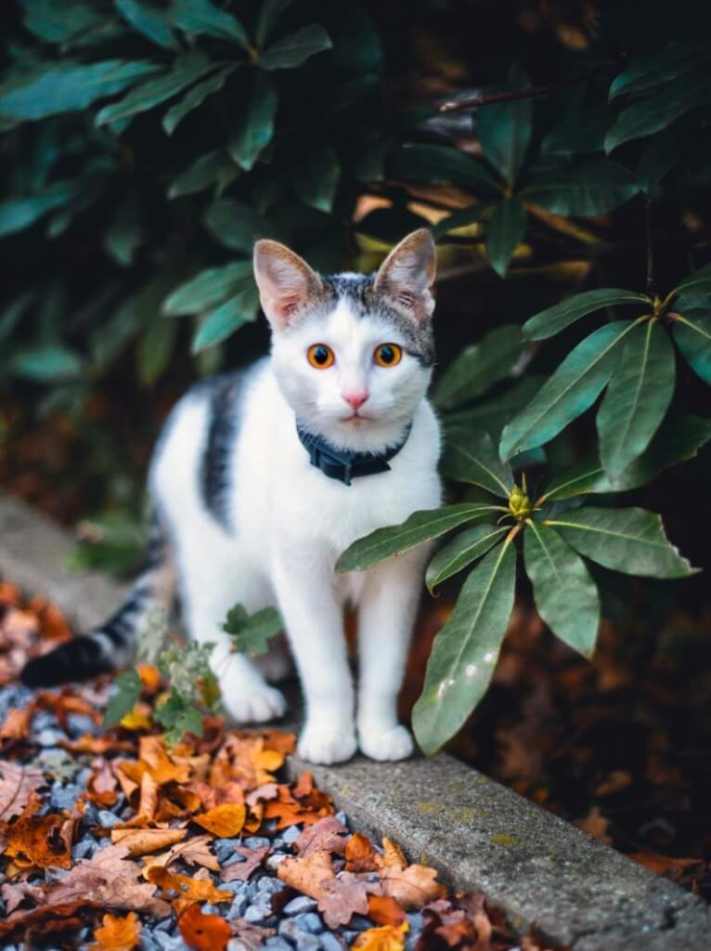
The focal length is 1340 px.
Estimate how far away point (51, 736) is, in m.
0.846
